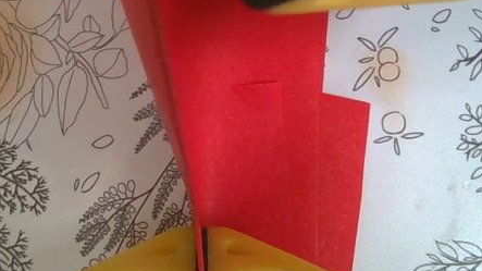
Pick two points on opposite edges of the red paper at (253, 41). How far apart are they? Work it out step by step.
True span ≈ 4.8 cm
Edges: (145, 71), (327, 21)
Span in the image = √((327 - 145)² + (71 - 21)²) = 189 px
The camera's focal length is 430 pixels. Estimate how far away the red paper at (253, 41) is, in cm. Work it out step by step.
Distance = focal length × true span / span in the image = 430 × 4.8 / 189 = 10.9 cm
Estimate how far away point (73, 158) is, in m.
0.11
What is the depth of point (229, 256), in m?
0.08
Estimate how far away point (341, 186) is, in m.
0.10
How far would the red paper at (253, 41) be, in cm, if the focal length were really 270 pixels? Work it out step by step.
Distance = focal length × true span / span in the image = 270 × 4.8 / 189 = 6.9 cm
